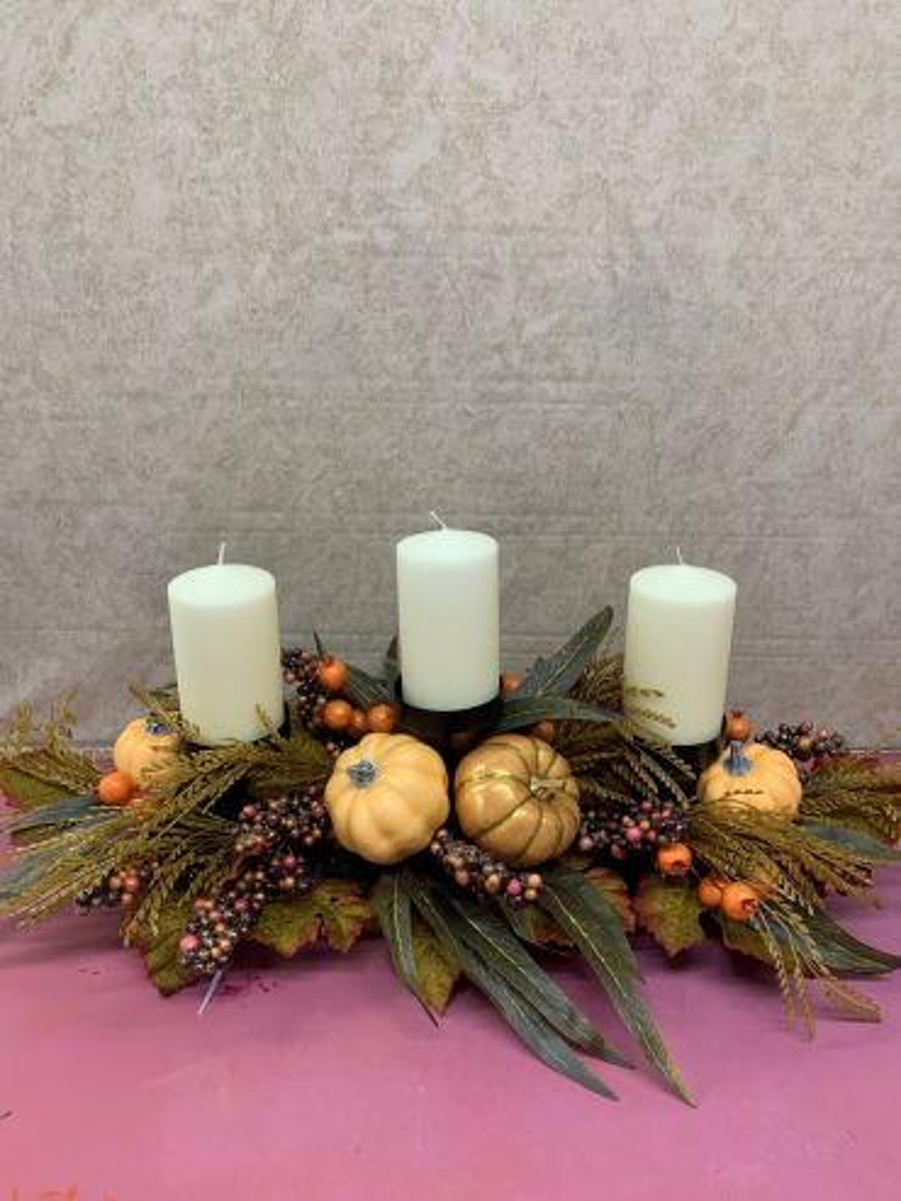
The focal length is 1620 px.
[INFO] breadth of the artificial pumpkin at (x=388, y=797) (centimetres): 7.8
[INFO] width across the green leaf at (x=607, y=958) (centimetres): 2.7
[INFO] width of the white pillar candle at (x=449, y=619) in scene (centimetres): 6.5
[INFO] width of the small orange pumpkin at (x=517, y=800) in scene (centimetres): 8.0
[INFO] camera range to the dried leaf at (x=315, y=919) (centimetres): 104.8
